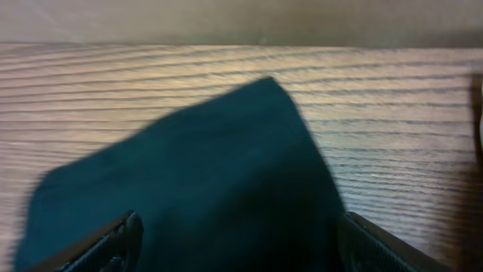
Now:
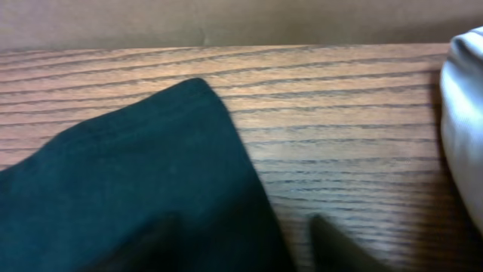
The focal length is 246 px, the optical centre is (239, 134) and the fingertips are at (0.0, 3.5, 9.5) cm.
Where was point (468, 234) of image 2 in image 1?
out of view
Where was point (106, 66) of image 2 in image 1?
[178, 60]
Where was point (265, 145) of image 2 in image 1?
[322, 134]
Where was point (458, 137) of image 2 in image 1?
out of view
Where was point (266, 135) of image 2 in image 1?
[323, 126]
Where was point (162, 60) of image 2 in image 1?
[227, 56]
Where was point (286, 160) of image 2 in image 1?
[340, 148]
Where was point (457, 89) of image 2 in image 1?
out of view
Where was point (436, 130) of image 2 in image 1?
[474, 127]
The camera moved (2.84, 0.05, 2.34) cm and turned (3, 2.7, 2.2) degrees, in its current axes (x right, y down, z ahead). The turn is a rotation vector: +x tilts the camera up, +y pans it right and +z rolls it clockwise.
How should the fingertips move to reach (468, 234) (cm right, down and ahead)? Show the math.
In image 1: out of view, so can't triangulate
Estimated depth ≈ 9.3 cm
Right of the camera = (x − centre x) × depth ÷ focal length = (468 − 239) × 9.3 ÷ 246 = 8.7 cm
Down from the camera = (y − centre y) × depth ÷ focal length = (234 − 134) × 9.3 ÷ 246 = 3.8 cm
Offset = (right, down, depth) − fingertips = (8.7, 3.8, 9.3) − (0.0, 3.5, 9.5) = (8.7, 0.3, -0.2) cm
Would the fingertips close on that exact spot? no
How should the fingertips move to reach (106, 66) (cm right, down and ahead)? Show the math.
In image 1: (178, 60)
Lens distortion: small
Corrected for the turn = (178, 60) rotated by (-3, -2.7, -2.2) degrees = (164, 76)
Disparity in x = 164 − 106 = 58 px
Pixels from centre = 164 − 239 = -75 px
Depth = (focal length × move right − pixels from centre × move ahead) ÷ disparity = (246 × 2.84 − (-75) × 2.34) ÷ 58 = (698.64 − (-175.5)) ÷ 58 = 874.14 ÷ 58 = 15.1 cm
Right of the camera ≈ -8.3 cm
Down from the camera ≈ -4.3 cm
Offset = (right, down, depth) − fingertips = (-8.3, -4.3, 15.1) − (0.0, 3.5, 9.5) = (-8.3, -7.8, 5.6) cm
Would the fingertips close on that exact spot? no
